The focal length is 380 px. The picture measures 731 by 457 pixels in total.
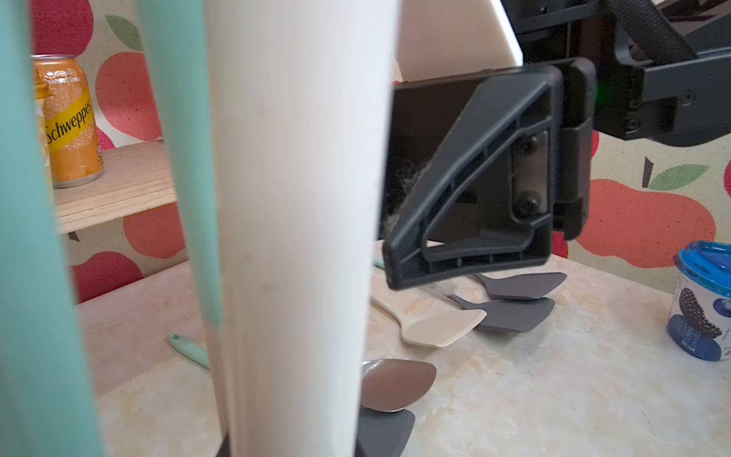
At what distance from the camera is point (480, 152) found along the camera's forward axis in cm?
12.1

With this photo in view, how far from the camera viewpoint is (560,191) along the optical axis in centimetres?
14.0

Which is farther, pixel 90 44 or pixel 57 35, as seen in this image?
pixel 90 44

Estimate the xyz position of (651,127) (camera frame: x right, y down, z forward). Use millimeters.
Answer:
(121, -42, 194)

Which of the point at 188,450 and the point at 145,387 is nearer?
the point at 188,450

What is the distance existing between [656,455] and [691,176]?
0.425 metres

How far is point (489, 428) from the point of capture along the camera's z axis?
426mm

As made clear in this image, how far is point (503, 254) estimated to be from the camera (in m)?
0.139

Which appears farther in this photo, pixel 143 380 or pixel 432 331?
pixel 432 331

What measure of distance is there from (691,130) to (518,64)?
103 mm

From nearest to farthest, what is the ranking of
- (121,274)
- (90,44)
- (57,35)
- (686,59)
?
(686,59) → (57,35) → (90,44) → (121,274)

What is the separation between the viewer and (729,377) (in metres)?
0.532

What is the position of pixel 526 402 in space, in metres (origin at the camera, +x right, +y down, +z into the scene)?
(0.165, 0.174, 0.461)

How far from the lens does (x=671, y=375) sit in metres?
0.526

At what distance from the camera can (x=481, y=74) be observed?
130 mm

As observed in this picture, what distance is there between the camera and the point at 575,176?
0.446ft

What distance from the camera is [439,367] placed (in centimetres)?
48.9

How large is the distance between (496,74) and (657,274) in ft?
2.482

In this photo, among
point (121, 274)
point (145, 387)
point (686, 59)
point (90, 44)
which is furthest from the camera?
point (121, 274)

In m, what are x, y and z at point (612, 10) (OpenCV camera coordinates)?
(0.098, -0.084, 0.178)

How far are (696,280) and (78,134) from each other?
0.699 metres

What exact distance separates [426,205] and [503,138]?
1.21 inches

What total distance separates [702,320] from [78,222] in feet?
2.243
